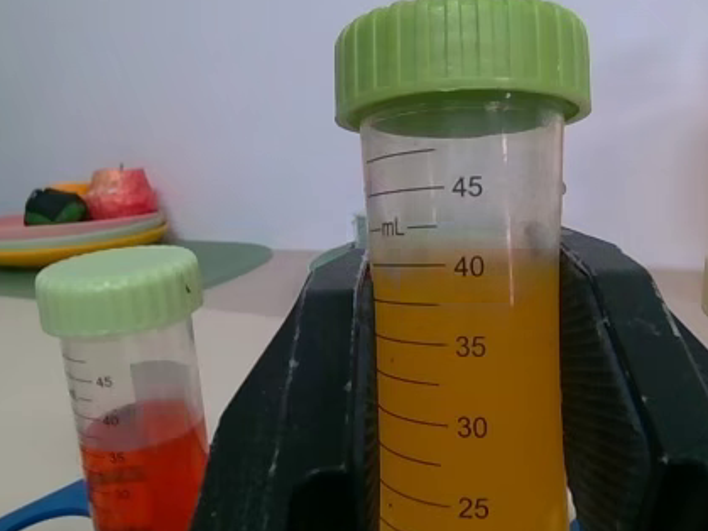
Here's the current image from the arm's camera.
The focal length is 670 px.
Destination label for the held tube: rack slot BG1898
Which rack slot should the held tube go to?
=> The held tube should go to rack slot BG1898.
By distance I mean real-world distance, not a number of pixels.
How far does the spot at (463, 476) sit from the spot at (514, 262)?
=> 2.7 centimeters
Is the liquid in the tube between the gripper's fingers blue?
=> No, it is orange-yellow.
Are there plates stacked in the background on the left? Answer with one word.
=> Yes
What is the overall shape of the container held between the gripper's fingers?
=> It is shaped like a cylinder.
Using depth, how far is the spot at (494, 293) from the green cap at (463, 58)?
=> 2.8 centimeters
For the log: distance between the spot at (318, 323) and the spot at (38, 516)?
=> 16.2 centimeters
